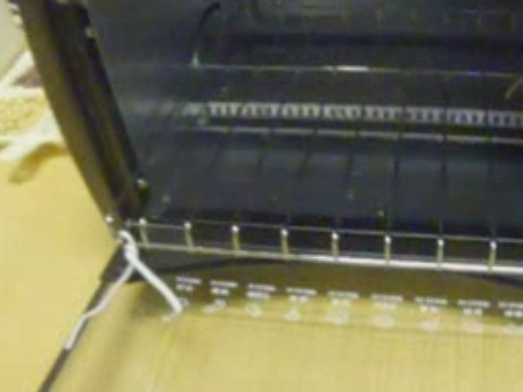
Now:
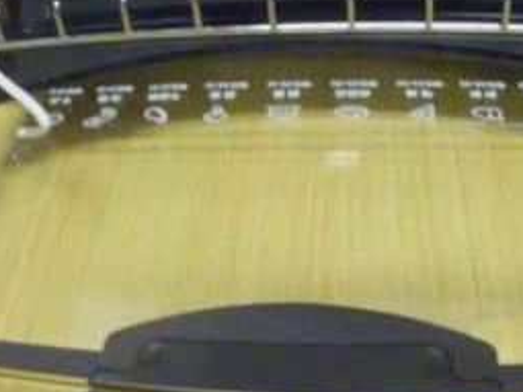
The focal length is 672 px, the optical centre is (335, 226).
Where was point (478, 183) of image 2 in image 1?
[470, 364]
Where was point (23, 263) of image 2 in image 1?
out of view
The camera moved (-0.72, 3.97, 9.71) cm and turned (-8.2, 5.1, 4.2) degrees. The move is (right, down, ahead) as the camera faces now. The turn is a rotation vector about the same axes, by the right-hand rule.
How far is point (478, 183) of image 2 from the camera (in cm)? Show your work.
In image 1: (470, 364)
Lens distortion: too large to triangulate
Depth by eye ≈ 21.1 cm
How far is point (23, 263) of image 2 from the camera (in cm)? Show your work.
In image 1: out of view, so can't triangulate
Depth by eye ≈ 19.7 cm
